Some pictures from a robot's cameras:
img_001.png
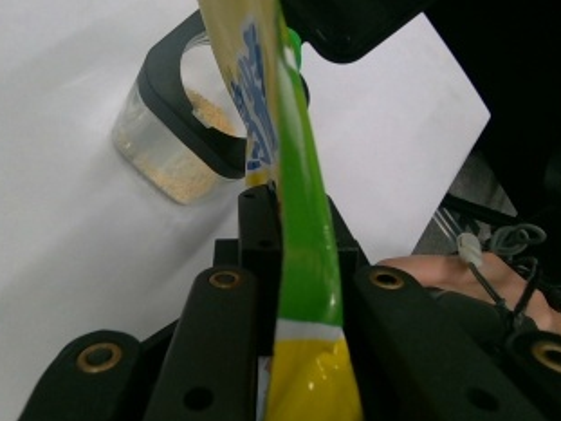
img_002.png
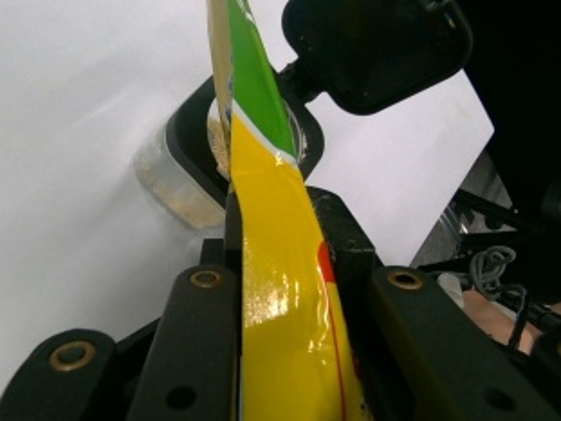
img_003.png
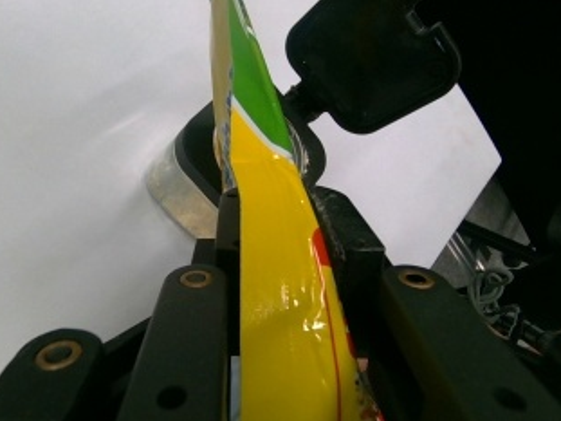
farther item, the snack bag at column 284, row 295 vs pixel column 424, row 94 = pixel column 424, row 94
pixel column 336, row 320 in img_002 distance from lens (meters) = 0.072
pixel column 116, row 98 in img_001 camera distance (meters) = 0.236
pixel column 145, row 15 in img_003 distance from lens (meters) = 0.277
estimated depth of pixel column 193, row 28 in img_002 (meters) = 0.276
